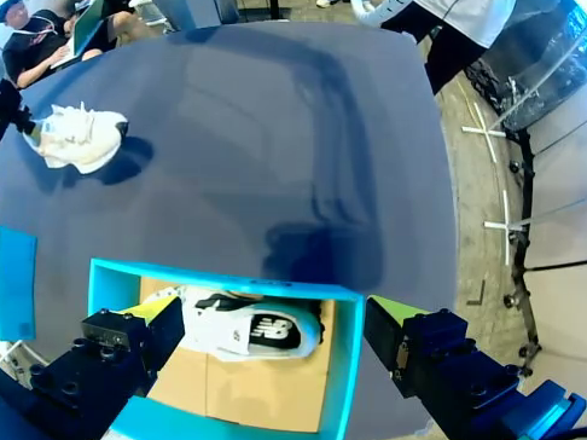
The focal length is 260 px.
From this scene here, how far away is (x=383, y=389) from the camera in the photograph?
0.38 m

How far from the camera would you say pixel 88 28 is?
77.4cm

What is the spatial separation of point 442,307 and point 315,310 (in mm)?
245

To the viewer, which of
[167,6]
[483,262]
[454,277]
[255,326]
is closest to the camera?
[255,326]

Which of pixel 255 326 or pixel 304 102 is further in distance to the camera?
pixel 304 102

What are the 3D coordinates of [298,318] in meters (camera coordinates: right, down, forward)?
(0.008, 0.128, 0.316)

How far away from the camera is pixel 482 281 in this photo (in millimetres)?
1125

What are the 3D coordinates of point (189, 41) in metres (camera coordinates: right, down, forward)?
(-0.279, -0.484, 0.529)

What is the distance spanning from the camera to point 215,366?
0.38 metres

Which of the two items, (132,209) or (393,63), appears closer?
(132,209)

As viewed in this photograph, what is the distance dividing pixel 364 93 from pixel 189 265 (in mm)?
490

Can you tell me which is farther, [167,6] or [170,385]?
[167,6]

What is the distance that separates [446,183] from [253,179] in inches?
15.05

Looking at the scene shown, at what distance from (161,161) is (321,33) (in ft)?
1.65

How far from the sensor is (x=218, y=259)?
0.42 meters

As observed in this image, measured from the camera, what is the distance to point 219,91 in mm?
490

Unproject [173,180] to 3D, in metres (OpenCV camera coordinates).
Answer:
(-0.232, -0.074, 0.452)

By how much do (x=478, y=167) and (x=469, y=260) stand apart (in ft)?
1.89

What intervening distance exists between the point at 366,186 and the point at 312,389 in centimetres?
37.5

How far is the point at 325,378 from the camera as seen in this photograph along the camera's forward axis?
380 mm

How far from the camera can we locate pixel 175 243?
42.9 centimetres

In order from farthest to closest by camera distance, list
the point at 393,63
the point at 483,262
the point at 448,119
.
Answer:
1. the point at 448,119
2. the point at 483,262
3. the point at 393,63

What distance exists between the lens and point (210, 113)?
47.9 centimetres
